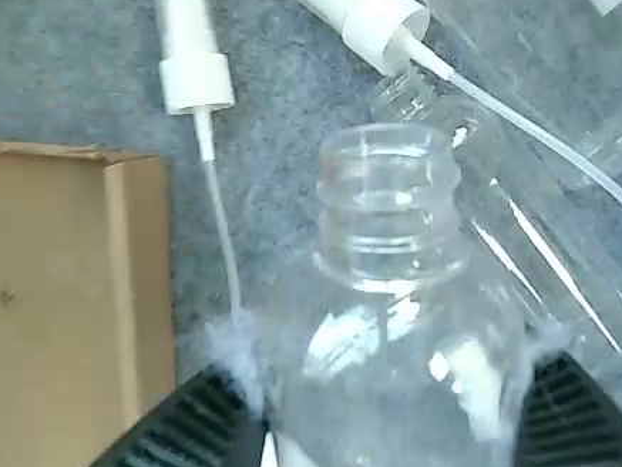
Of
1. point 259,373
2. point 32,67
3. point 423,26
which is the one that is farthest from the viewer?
point 32,67

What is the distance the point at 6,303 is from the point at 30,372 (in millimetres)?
29

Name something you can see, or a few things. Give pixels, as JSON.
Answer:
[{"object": "clear bottle", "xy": [386, 200]}]

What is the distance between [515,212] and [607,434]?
0.433 feet

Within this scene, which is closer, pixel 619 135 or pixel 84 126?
pixel 619 135

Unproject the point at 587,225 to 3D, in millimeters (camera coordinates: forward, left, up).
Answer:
(216, -93, 3)

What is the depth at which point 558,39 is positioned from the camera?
0.669 ft

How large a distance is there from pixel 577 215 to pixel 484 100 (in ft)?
0.163

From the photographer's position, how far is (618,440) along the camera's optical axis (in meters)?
0.092

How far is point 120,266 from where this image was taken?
0.198 meters

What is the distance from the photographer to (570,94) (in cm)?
20.7

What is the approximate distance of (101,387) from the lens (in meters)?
0.256

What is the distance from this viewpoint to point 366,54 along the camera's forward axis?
0.192 metres

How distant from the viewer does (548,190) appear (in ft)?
0.705

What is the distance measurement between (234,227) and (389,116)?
0.224 ft

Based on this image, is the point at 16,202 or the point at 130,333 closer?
the point at 130,333

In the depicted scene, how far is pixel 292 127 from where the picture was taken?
22.3 centimetres

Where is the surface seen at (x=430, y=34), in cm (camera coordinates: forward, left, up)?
(21.0, -3.9, 6.4)
